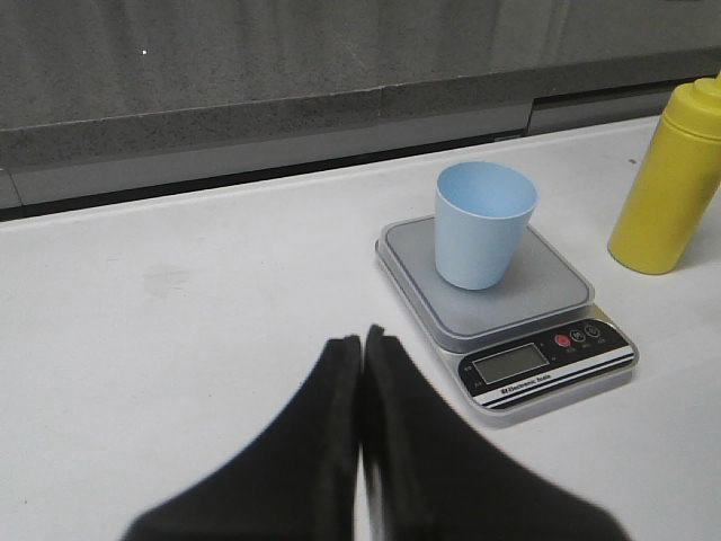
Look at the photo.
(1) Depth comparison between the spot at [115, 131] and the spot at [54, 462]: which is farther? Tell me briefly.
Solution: It would be the spot at [115, 131].
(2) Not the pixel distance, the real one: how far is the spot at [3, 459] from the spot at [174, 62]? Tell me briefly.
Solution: They're about 43.3 cm apart.
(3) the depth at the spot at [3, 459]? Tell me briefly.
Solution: Approximately 35.8 cm.
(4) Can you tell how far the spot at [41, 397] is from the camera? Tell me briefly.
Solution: The depth is 39.6 cm.
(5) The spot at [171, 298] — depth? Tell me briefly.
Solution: I'd estimate 47.6 cm.
